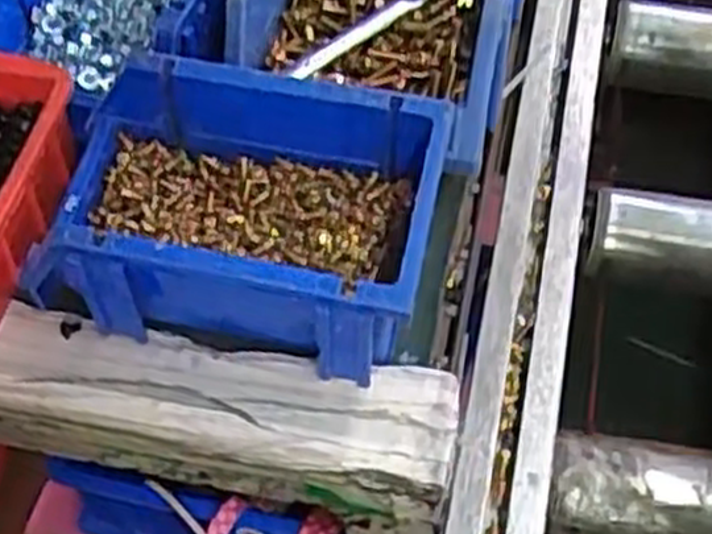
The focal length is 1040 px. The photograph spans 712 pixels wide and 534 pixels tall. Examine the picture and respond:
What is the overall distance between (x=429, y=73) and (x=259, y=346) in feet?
0.487

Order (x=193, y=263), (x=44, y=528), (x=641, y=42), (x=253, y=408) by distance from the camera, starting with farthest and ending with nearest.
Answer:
(x=44, y=528), (x=641, y=42), (x=253, y=408), (x=193, y=263)

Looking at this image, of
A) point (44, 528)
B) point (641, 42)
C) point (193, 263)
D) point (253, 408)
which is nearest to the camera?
point (193, 263)

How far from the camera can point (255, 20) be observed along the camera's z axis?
1.635 ft

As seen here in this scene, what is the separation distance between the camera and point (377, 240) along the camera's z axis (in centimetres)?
43.5

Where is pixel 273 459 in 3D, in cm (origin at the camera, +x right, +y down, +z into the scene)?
(-3.3, 7.7, 41.5)

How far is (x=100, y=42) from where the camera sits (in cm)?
50.1

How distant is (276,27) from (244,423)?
20.0 cm

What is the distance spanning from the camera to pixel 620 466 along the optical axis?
45.0cm

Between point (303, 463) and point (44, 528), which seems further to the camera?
point (44, 528)

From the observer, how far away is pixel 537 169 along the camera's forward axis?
1.765ft

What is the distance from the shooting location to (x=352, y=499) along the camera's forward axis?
41.7cm

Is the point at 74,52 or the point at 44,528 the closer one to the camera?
the point at 74,52

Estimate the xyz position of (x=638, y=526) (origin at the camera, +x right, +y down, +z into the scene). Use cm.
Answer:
(12.1, 11.1, 44.4)

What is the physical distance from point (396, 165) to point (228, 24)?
105 mm

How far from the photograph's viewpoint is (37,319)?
452 millimetres

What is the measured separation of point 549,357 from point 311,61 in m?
0.174

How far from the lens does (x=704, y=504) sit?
44.2 cm

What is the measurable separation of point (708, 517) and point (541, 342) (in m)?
0.103

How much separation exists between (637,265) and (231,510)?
256 millimetres

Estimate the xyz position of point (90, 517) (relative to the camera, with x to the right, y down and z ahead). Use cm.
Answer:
(-16.5, 15.6, 64.4)

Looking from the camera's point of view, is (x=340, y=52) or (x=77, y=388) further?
(x=340, y=52)

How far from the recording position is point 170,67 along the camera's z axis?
1.426 feet
